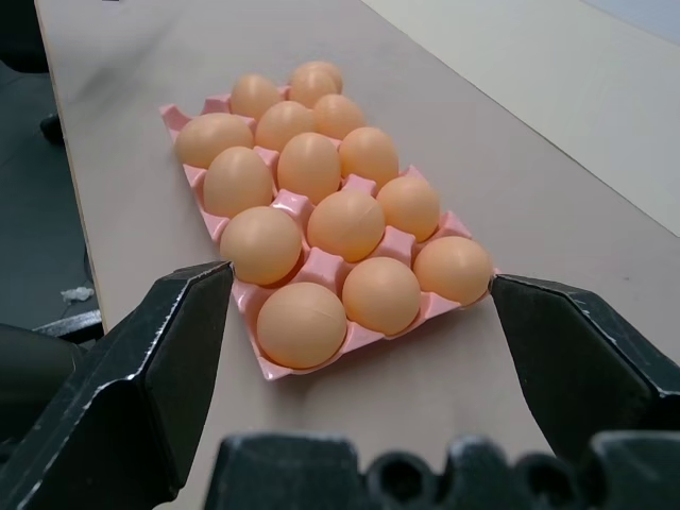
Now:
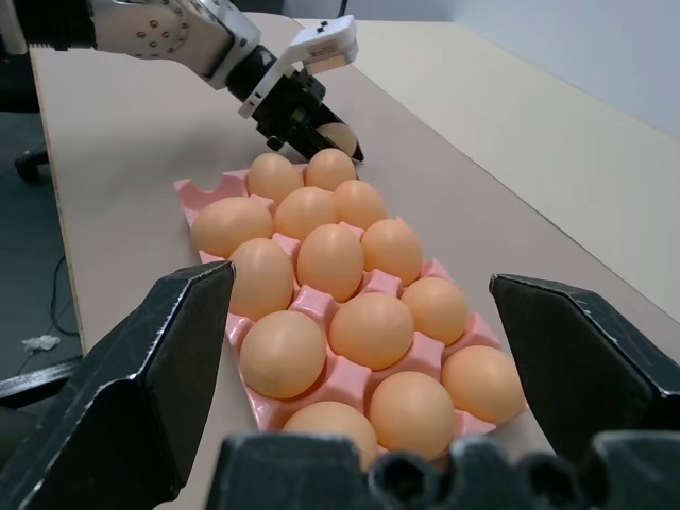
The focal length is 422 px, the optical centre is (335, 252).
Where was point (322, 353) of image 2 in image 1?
[298, 245]
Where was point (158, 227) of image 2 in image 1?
[152, 154]
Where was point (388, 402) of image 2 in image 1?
[358, 281]
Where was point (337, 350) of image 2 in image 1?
[312, 243]
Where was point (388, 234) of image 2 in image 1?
[363, 140]
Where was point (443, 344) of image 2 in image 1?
[414, 237]
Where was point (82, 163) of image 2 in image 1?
[78, 100]
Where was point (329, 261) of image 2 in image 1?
[305, 166]
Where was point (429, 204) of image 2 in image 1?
[418, 120]
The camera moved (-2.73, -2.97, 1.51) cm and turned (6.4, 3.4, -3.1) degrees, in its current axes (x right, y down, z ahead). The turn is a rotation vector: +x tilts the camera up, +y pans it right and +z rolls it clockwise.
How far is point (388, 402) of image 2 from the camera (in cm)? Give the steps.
Same point in image 1: (358, 281)
Lens distortion: small
With the camera's turn undone = (358, 281) rotated by (-6.4, -3.4, 3.1) degrees = (330, 329)
Parallax in y = 329 - 402 = -73 px
Pixels from centre = 329 - 252 = 77 px
Depth = (focal length * move down - pixels from centre * move ahead) / parallax = (422 * (-2.97) - 77 * 1.51) / (-73) = (-1253.34 - 116.27) / (-73) = -1369.61 / (-73) = 18.8 cm
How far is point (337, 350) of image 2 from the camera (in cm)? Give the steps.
Same point in image 1: (312, 243)
Lens distortion: small
With the camera's turn undone = (312, 243) rotated by (-6.4, -3.4, 3.1) degrees = (286, 288)
Parallax in y = 288 - 350 = -62 px
Pixels from centre = 288 - 252 = 36 px
Depth = (focal length * move down - pixels from centre * move ahead) / parallax = (422 * (-2.97) - 36 * 1.51) / (-62) = (-1253.34 - 54.36) / (-62) = -1307.7 / (-62) = 21.1 cm
